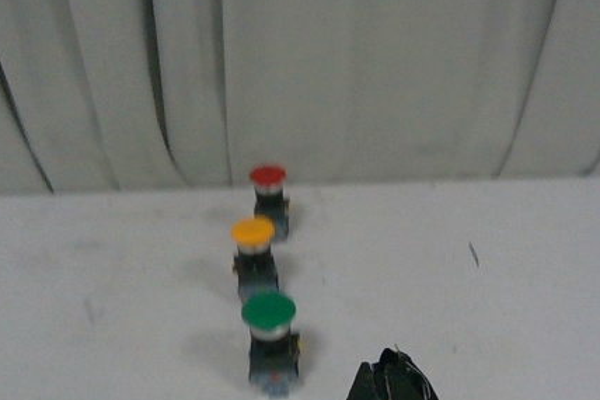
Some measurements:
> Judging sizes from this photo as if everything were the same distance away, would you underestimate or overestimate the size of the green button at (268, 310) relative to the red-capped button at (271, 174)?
overestimate
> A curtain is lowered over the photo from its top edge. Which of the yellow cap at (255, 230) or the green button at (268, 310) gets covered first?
the yellow cap
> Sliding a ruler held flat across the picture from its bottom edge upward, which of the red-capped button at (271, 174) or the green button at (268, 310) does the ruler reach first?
the green button
